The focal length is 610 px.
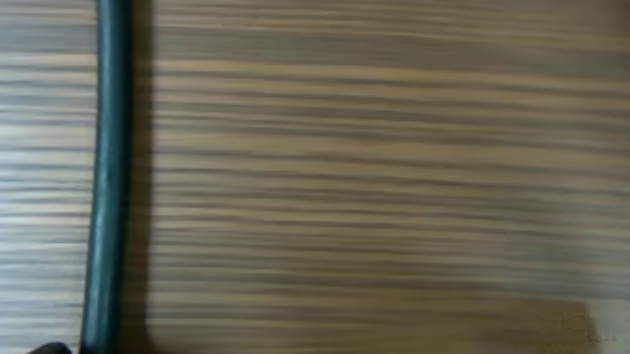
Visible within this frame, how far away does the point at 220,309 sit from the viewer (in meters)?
0.107

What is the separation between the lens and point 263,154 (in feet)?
0.354

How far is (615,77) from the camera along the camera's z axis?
0.358 feet

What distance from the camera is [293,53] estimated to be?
4.27 inches

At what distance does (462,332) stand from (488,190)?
2.6cm

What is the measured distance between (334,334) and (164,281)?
31 millimetres

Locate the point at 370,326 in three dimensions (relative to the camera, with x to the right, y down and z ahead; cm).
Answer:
(1.0, 2.6, 10.7)

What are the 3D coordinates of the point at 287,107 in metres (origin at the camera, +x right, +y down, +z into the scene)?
(-0.004, -0.012, 0.108)

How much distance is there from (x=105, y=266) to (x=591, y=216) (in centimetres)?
8.6

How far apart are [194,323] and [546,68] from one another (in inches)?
3.07

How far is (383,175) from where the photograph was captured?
108 millimetres

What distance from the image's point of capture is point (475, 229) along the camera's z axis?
0.355ft

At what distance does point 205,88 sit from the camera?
10.8 centimetres

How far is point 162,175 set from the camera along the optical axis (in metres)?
0.107

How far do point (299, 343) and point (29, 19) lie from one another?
7.2 cm

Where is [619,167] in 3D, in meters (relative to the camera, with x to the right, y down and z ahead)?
(0.057, -0.002, 0.109)

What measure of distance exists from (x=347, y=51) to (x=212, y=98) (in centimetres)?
2.5

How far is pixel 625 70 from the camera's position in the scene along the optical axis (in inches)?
4.30
